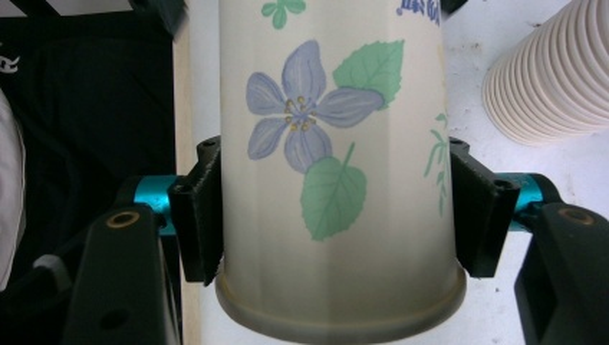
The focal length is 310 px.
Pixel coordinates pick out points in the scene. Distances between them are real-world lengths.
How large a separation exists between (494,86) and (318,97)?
0.191 m

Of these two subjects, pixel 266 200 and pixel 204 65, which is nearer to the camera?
pixel 266 200

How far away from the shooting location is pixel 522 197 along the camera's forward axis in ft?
0.244

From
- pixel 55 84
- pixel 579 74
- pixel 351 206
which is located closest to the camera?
pixel 351 206

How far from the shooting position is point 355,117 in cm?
6.9

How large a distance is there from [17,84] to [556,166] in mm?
518

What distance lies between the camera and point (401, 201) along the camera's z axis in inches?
2.75

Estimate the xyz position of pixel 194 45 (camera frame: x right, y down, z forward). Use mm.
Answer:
(-78, -92, 224)

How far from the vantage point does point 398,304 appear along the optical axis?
69 millimetres

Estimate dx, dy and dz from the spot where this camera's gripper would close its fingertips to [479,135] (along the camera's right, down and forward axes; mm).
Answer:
(113, -34, 103)

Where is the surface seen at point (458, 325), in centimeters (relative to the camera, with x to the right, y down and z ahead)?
(10.1, 9.9, 20.1)

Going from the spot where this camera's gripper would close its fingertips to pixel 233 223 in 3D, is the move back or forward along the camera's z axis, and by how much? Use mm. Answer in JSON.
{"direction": "back", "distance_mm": 32}

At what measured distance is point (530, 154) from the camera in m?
0.214

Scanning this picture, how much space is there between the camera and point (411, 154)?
72 millimetres

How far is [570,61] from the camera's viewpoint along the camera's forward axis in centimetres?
14.9

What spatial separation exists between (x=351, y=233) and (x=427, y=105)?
37 mm

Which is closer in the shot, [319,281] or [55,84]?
[319,281]

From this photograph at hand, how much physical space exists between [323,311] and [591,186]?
0.240 m

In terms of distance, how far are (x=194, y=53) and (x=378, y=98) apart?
0.632 ft

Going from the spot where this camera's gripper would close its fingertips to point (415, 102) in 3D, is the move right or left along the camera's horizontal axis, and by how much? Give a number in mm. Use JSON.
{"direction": "right", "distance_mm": 18}

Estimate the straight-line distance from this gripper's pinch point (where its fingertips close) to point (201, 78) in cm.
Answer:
15.5

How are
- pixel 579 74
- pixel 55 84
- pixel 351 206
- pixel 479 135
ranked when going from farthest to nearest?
pixel 55 84
pixel 479 135
pixel 579 74
pixel 351 206

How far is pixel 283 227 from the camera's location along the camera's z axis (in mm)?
71

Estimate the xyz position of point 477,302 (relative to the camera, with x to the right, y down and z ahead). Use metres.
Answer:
(0.114, 0.085, 0.202)

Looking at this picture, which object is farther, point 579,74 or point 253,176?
point 579,74

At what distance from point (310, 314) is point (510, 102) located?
0.644ft

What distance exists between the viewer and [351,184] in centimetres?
6.8
